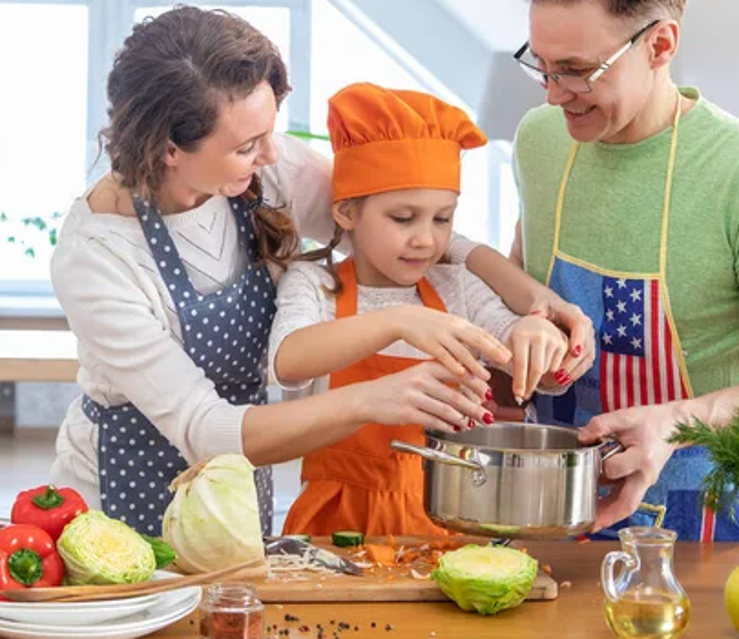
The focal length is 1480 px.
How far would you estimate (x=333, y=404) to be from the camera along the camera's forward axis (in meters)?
2.09

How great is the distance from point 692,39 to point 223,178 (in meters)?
3.77

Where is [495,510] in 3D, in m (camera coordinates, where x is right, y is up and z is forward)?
(0.16, -0.24, 1.90)

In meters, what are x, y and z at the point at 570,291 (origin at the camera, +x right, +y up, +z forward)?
(0.32, 0.05, 2.38)

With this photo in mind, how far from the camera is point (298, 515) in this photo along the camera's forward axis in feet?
7.86

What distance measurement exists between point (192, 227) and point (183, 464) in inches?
14.6

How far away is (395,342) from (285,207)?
1.17 ft

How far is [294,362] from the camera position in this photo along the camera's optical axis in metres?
2.20

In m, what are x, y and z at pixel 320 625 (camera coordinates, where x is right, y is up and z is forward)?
(-0.06, -0.37, 1.82)

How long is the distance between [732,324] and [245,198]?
789 millimetres

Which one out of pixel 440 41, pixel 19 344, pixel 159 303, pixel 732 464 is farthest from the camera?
pixel 440 41

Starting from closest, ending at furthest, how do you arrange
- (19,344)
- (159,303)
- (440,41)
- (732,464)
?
1. (732,464)
2. (159,303)
3. (19,344)
4. (440,41)

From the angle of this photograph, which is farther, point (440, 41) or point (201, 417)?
point (440, 41)

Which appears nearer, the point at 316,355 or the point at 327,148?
the point at 316,355

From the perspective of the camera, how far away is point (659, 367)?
229 centimetres

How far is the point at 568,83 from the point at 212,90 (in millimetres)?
521

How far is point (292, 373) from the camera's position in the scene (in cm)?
220

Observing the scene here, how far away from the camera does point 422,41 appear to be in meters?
9.22

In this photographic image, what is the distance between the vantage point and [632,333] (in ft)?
7.52

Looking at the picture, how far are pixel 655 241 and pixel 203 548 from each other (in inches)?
33.5

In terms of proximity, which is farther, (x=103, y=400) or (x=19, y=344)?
(x=19, y=344)

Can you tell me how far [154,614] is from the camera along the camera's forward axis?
176 cm

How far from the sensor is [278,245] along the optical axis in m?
2.40
